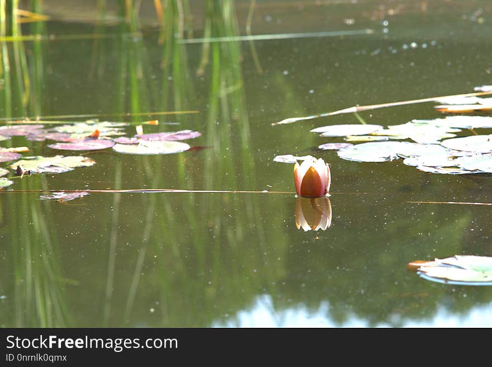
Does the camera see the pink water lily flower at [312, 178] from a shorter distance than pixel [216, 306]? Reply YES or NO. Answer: NO
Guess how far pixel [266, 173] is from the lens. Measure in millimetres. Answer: Close to 1848 millimetres.
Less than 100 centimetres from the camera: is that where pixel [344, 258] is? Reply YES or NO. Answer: NO
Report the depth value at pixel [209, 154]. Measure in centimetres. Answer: Around 200.0 centimetres.
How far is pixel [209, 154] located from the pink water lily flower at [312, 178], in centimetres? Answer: The distance is about 37.5 centimetres.
